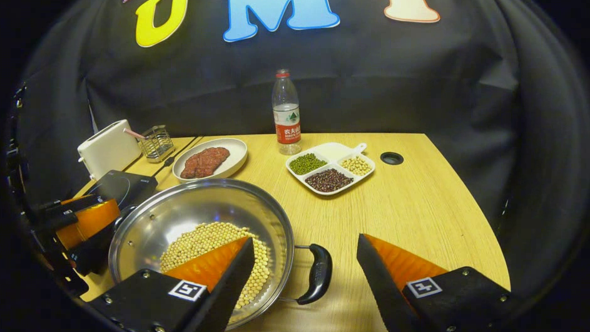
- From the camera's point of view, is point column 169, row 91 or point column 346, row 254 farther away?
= point column 169, row 91
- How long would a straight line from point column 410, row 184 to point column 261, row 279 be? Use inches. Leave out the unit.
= 12.4
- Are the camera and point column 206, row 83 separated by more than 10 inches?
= Yes.
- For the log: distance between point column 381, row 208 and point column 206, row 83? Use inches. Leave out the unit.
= 24.8
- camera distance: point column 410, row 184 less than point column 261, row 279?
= No.
